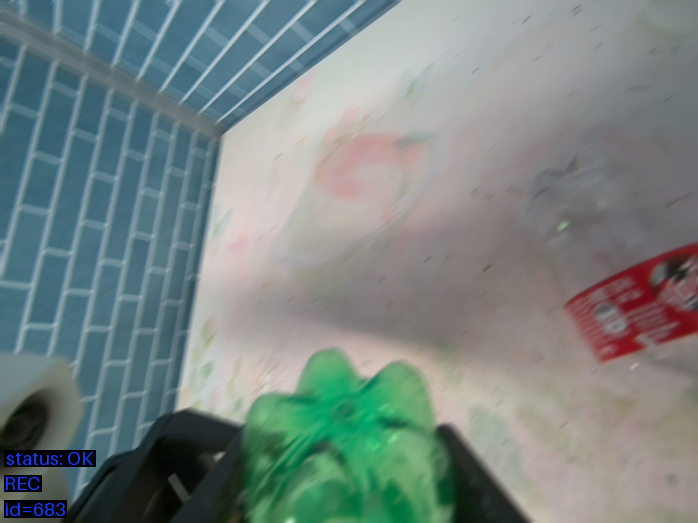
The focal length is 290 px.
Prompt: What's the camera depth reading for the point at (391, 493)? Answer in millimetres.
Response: 64

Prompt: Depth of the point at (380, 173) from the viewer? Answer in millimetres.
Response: 336

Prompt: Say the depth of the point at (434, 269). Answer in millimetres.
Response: 267

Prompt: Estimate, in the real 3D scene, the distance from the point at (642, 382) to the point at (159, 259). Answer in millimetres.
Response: 762

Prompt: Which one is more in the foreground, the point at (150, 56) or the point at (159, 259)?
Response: point at (150, 56)

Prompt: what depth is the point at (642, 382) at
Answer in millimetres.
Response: 167

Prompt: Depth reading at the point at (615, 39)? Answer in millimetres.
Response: 211

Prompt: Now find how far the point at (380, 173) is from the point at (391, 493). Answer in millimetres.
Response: 306

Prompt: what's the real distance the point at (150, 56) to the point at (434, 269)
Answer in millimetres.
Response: 634

